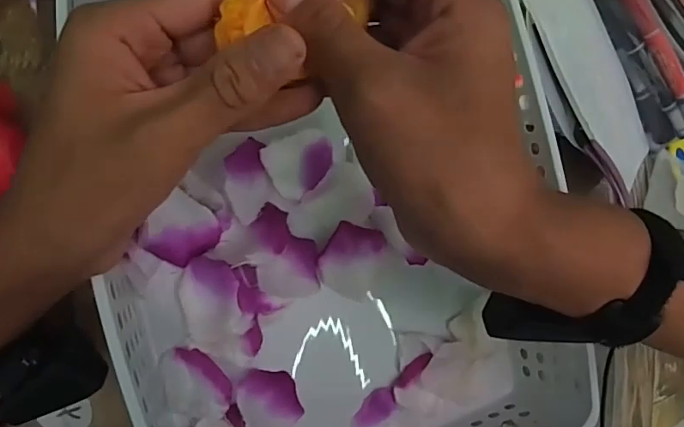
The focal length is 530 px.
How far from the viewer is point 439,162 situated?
167 millimetres

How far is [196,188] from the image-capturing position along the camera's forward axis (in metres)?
0.298

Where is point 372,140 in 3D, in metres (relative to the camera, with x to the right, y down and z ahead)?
(0.010, -0.024, 0.173)

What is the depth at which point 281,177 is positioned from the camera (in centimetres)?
31.3

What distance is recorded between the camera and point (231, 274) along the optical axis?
0.932ft

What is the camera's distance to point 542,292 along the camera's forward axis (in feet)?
0.648

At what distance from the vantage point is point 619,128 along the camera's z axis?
36.8 centimetres

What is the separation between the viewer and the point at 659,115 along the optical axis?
0.396 meters

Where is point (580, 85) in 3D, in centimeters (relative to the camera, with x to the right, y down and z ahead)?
(17.4, -8.9, 35.0)

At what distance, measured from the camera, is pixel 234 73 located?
160mm

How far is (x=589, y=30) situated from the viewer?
1.155 ft
